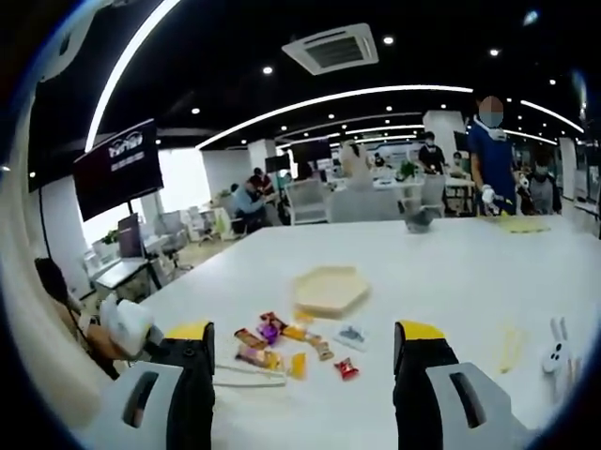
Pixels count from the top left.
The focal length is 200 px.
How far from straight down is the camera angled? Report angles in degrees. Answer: 76
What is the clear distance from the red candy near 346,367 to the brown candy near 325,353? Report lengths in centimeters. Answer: 2.2
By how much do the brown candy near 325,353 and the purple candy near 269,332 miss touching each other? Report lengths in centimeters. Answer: 8.6
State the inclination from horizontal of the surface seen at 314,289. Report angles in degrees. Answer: 3
